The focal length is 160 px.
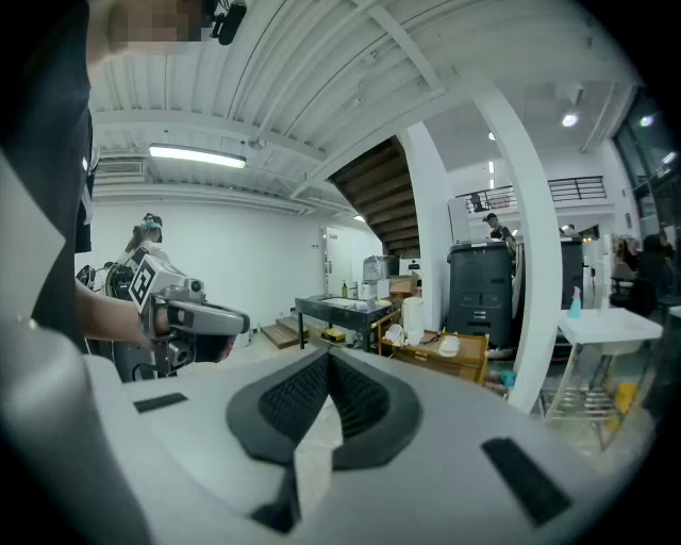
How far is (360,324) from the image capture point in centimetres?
107.8

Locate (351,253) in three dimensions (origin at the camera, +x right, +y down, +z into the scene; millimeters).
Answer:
(533, -540, 4618)

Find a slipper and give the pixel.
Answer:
(449, 344)

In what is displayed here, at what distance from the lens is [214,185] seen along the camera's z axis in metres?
2.458

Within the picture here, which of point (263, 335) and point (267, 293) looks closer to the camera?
point (263, 335)

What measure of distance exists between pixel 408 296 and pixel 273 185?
3107 mm

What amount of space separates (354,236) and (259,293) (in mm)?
3110

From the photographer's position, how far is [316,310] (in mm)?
1467

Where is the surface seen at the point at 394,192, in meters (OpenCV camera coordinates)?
(1.006, -1.328, 2.400)

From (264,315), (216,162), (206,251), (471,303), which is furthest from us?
(264,315)

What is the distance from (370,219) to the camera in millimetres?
3147

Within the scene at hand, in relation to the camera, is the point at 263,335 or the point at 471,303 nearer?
the point at 471,303

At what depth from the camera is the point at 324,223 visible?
414.3 cm

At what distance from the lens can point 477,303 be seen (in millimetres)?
1099

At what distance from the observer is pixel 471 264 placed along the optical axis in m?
1.140

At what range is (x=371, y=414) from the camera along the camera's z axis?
6.8 cm

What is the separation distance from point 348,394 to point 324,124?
2356 mm

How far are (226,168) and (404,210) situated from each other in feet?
10.309
